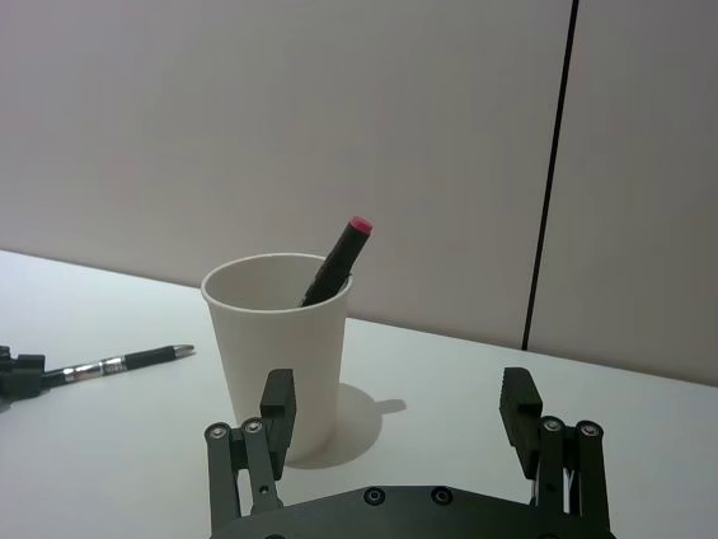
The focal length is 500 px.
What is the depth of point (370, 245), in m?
0.462
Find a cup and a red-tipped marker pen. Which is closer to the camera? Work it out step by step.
Cup: at (267, 333), depth: about 25.9 cm
Red-tipped marker pen: at (332, 276), depth: about 29.4 cm
Compare the depths: 25.9 < 29.4
Closer: cup
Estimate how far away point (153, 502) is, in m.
0.281
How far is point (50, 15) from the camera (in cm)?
48.6
